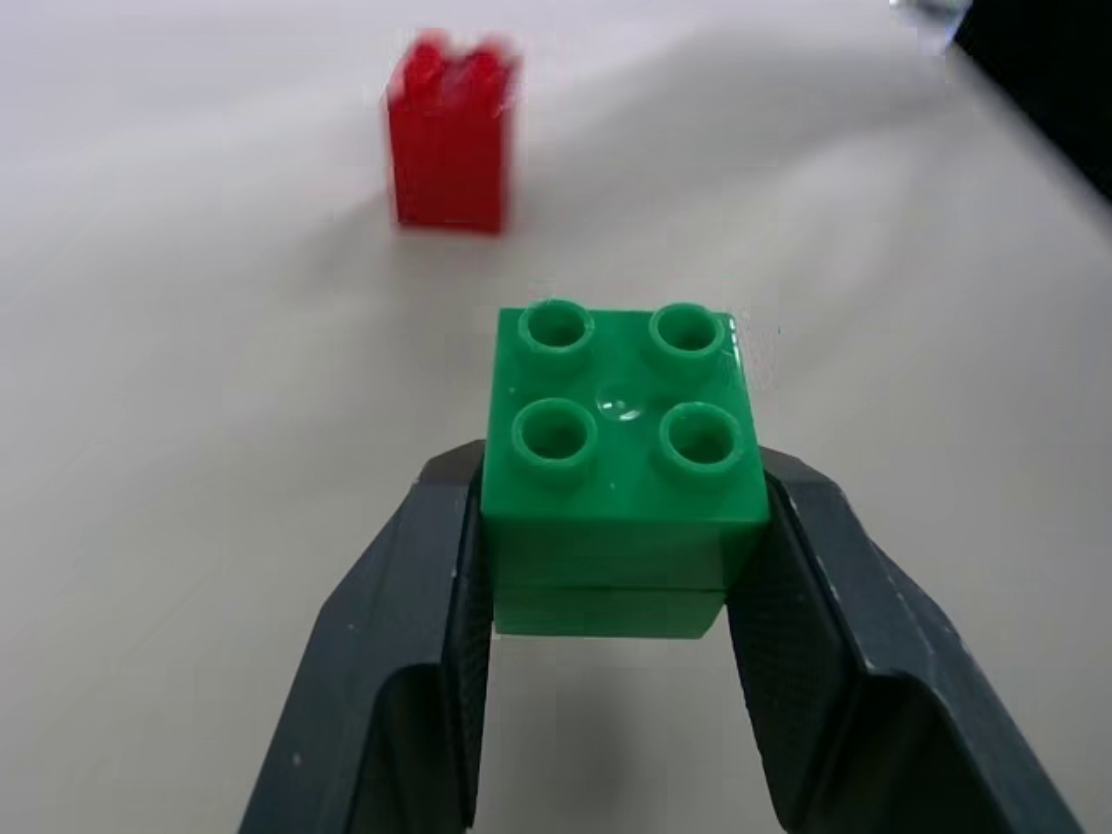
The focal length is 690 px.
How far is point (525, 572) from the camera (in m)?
0.082
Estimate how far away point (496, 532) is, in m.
0.075
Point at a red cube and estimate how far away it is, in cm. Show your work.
Position in the image: (452, 132)
Opposite edges: (388, 126), (511, 137)
Span in pixels = √((511 - 388)² + (137 - 126)²) = 123 px
Real span ≈ 3.3 cm
Distance = focal length × real span / span in pixels = 690 × 3.3 / 123 = 18.5 cm
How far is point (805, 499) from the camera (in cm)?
7.4
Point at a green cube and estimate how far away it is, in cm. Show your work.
Position in the image: (622, 463)
Opposite edges: (484, 466), (764, 472)
Span in pixels = √((764 - 484)² + (472 - 466)²) = 280 px
Real span ≈ 3.1 cm
Distance = focal length × real span / span in pixels = 690 × 3.1 / 280 = 7.6 cm
